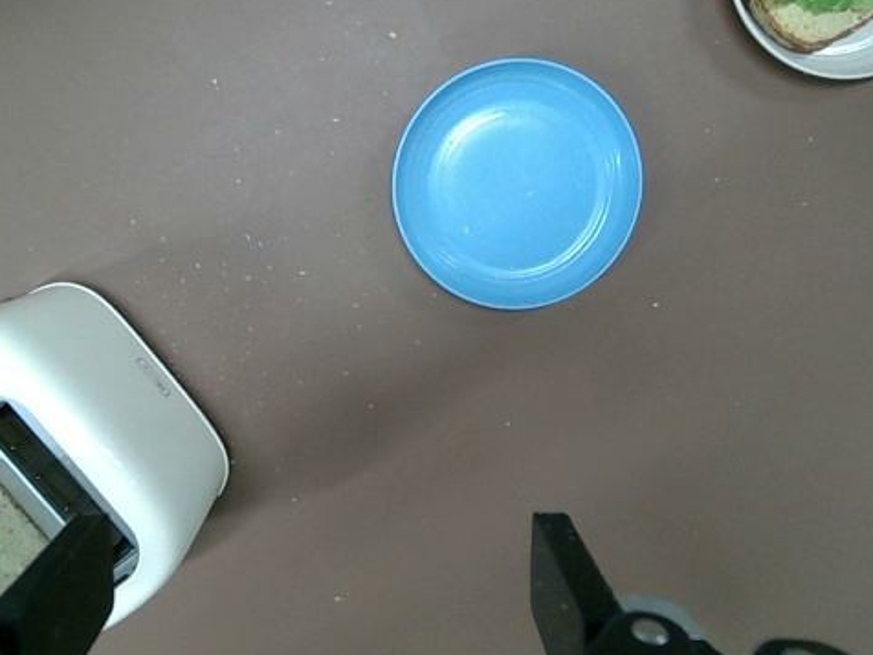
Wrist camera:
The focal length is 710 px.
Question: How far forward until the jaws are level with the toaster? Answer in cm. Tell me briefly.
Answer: Estimated 28.1 cm.

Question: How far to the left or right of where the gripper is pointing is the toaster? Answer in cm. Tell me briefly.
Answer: It's 19.7 cm left.

